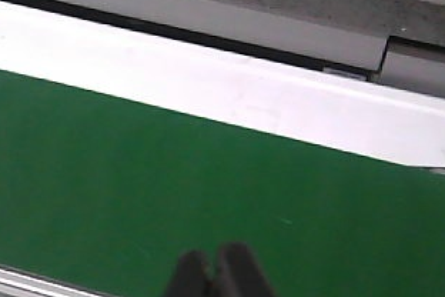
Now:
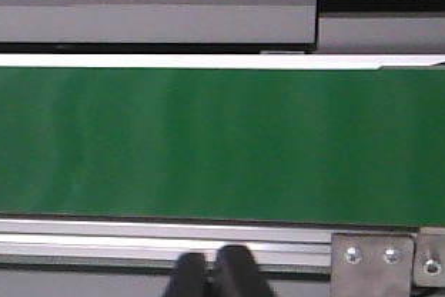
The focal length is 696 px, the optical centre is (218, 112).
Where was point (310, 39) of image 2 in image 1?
[374, 67]
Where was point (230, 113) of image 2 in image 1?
[285, 198]
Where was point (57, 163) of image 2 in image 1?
[126, 230]
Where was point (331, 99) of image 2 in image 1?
[380, 200]
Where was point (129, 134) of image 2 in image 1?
[191, 206]
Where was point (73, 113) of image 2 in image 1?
[144, 165]
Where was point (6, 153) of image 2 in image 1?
[82, 207]
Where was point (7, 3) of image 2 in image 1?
out of view
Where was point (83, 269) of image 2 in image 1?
out of view
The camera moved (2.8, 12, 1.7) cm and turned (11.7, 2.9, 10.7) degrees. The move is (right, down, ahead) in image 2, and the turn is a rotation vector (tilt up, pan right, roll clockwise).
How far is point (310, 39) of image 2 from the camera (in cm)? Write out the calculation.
In image 1: (374, 67)
Lens distortion: small
With the camera's turn undone = (374, 67) rotated by (-11.7, -2.9, -10.7) degrees = (340, 184)
Disparity in y = 184 - 39 = 145 px
Pixels from centre = 184 - 112 = 72 px
Depth = (focal length * move down - pixels from centre * move ahead) / disparity = (696 * 12 - 72 * 1.7) / 145 = (8352 - 122.4) / 145 = 8229.6 / 145 = 56.8 cm
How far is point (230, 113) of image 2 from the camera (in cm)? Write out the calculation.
In image 1: (285, 198)
Lens distortion: small
With the camera's turn undone = (285, 198) rotated by (-11.7, -2.9, -10.7) degrees = (281, 335)
Disparity in y = 335 - 113 = 222 px
Pixels from centre = 335 - 112 = 223 px
Depth = (focal length * move down - pixels from centre * move ahead) / disparity = (696 * 12 - 223 * 1.7) / 222 = (8352 - 379.1) / 222 = 7972.9 / 222 = 35.9 cm
